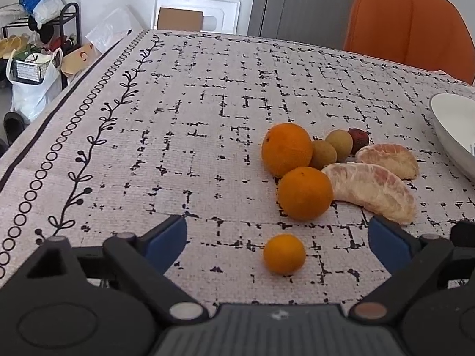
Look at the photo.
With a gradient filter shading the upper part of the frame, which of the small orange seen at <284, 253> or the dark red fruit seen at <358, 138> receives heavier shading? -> the dark red fruit
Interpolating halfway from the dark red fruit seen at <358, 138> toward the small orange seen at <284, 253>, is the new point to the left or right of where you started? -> left
